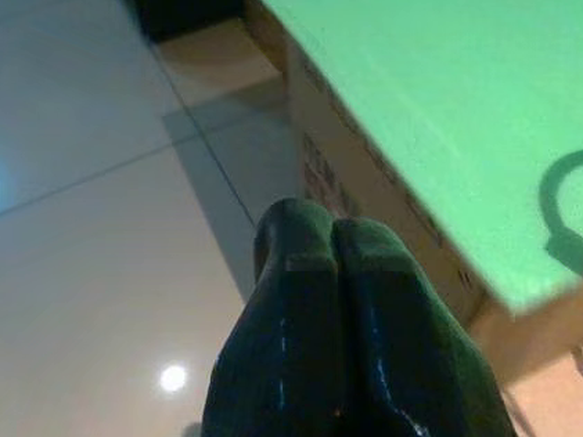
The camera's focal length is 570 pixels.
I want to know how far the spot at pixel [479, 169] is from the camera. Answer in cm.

approx. 22.6 cm

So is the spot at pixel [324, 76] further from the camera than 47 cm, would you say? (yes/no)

no

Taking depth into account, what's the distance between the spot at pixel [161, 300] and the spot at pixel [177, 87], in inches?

approx. 17.4 in

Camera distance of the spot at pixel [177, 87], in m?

approx. 1.064 m

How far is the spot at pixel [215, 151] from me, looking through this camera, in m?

approx. 0.972 m

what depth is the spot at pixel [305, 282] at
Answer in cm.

approx. 6.9 cm

